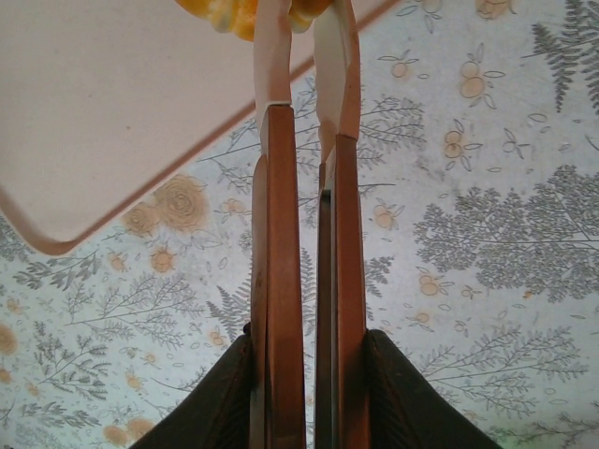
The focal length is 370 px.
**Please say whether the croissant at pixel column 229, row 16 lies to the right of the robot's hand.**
No.

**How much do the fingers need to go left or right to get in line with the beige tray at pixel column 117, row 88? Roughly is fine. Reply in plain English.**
Centering the tool tip on the beige tray at pixel column 117, row 88 calls for a sideways translation of 5 inches left.

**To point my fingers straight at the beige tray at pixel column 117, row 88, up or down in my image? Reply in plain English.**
Going by the hand-eye camera, the hand must shift toward the beige tray at pixel column 117, row 88 up.

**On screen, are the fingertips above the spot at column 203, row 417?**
Yes.

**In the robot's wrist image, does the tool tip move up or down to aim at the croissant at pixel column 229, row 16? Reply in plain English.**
Aiming the end effector at the croissant at pixel column 229, row 16 requires, in the camera image, a move up.

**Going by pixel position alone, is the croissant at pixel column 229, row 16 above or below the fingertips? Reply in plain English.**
The croissant at pixel column 229, row 16 appears above the fingertips in the frame.

